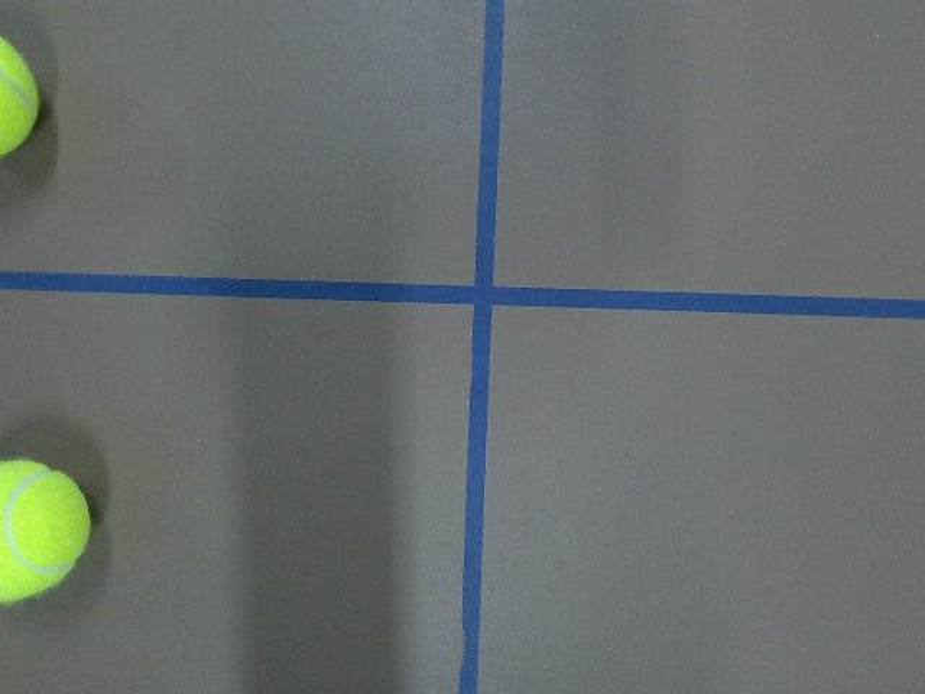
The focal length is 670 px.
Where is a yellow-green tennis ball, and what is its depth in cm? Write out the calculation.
Pixel: (44, 506)
Edge pixels: (45, 466), (45, 589)
Apparent size = 589 - 466 = 123 px
Real size ≈ 6.0 cm
Distance = focal length · real size / apparent size = 670 · 6.0 / 123 = 32.7 cm
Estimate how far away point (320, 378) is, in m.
0.365
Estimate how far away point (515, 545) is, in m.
0.365
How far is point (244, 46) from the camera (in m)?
0.360
